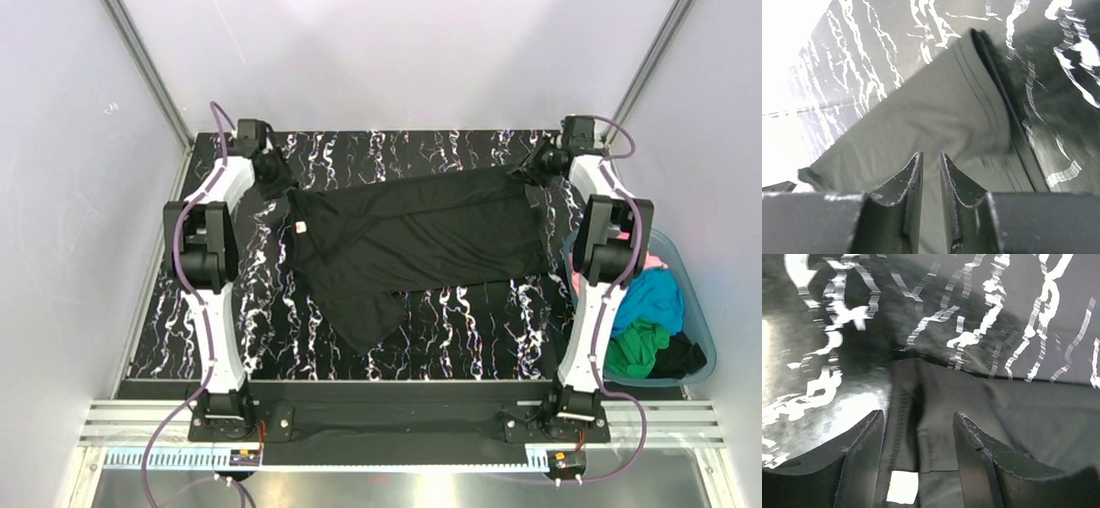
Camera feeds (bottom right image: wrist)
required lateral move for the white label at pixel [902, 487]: left
